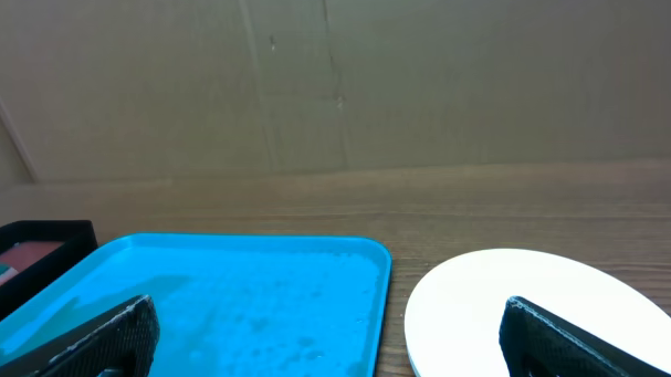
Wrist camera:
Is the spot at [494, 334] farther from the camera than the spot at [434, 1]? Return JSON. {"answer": false}
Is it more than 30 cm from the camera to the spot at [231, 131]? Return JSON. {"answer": true}
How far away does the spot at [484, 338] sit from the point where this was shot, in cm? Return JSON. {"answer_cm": 28.9}
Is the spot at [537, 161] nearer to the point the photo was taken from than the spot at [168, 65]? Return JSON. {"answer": true}
